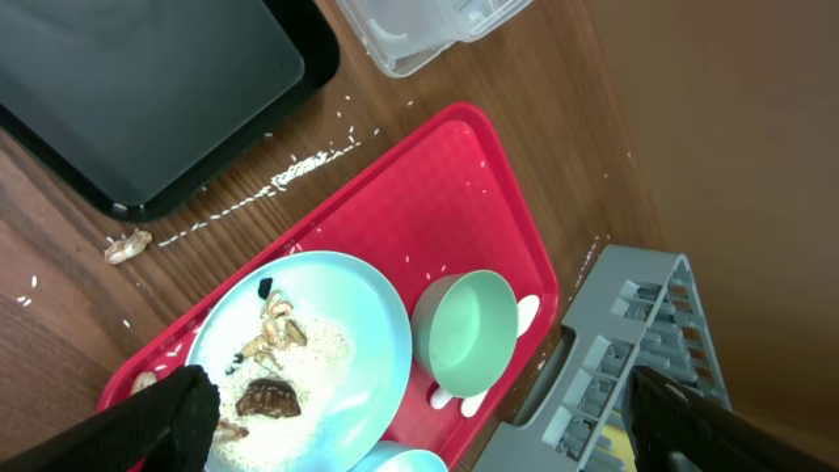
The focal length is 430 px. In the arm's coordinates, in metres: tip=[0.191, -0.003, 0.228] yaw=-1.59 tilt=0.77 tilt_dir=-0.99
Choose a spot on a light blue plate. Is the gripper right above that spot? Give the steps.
Light blue plate: at (333, 286)
Where the gripper would land: (192, 270)
Offset right in the image ~ 0.099 m
Offset up in the image ~ -0.019 m
Image right, in the arm's axes = (cos(yaw), sin(yaw)) = (cos(-1.59), sin(-1.59)) = (-0.019, -1.000)
Image up, in the arm's axes = (-sin(yaw), cos(yaw)) = (1.000, -0.019)
Move = offset right * image right + offset up * image up = 0.099 * (-0.019, -1.000) + (-0.019) * (1.000, -0.019) = (-0.021, -0.099) m
New position = tip + move = (0.191, -0.003) + (-0.021, -0.099) = (0.170, -0.102) m
Length of the move = sqrt((-0.021)**2 + (-0.099)**2) = 0.101 m
Lined up (within 0.02 m)? 0.101 >= 0.02, so no
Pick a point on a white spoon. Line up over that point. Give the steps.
White spoon: at (528, 303)
Where the gripper would land: (192, 270)
Offset right in the image ~ 0.351 m
Offset up in the image ~ -0.063 m
Image right, in the arm's axes = (cos(yaw), sin(yaw)) = (cos(-1.59), sin(-1.59)) = (-0.019, -1.000)
Image up, in the arm's axes = (-sin(yaw), cos(yaw)) = (1.000, -0.019)
Move = offset right * image right + offset up * image up = 0.351 * (-0.019, -1.000) + (-0.063) * (1.000, -0.019) = (-0.070, -0.350) m
New position = tip + move = (0.191, -0.003) + (-0.070, -0.350) = (0.121, -0.353) m
Length of the move = sqrt((-0.070)**2 + (-0.350)**2) = 0.357 m
Lined up before moving (within 0.02 m)? 0.357 >= 0.02, so no
